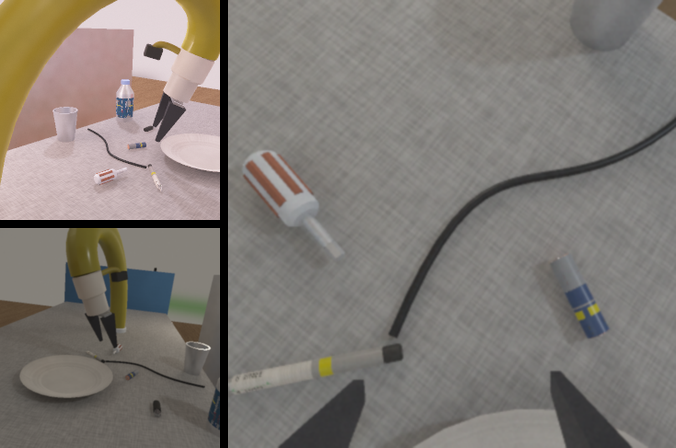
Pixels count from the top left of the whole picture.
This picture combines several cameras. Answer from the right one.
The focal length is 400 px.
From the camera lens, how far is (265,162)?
240mm

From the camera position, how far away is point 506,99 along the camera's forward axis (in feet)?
0.92

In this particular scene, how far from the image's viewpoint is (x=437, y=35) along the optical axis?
29.1 cm

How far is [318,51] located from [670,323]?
0.29 m

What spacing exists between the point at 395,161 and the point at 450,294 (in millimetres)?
93

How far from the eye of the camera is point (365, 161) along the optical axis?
0.27m

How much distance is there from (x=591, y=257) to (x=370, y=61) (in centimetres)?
20.1

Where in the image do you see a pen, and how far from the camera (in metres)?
(310, 370), 0.223 metres

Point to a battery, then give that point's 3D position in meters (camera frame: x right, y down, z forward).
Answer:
(579, 296), at (0.075, 0.043, 0.232)

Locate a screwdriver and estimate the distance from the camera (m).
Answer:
[288, 195], 0.235 m

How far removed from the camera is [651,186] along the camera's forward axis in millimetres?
265

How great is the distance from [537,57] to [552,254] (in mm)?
145

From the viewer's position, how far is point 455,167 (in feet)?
0.87

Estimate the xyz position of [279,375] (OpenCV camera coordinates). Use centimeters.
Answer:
(-9.1, 8.1, 22.2)

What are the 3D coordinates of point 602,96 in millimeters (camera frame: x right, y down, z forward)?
(108, -92, 282)

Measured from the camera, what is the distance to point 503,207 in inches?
10.21

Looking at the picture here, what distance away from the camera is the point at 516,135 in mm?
273
